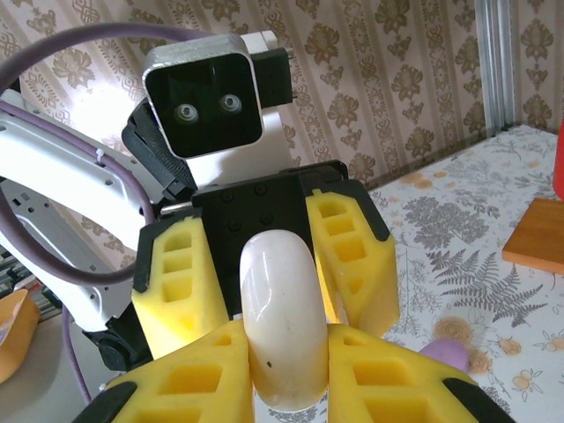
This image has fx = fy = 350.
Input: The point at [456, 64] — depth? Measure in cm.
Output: 70.2 centimeters
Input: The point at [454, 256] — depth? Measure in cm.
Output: 48.9 centimeters
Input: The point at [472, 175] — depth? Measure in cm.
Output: 62.2 centimeters
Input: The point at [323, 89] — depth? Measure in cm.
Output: 68.3 centimeters
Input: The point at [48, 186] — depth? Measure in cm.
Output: 29.0 centimeters
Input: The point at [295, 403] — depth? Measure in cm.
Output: 7.8 centimeters
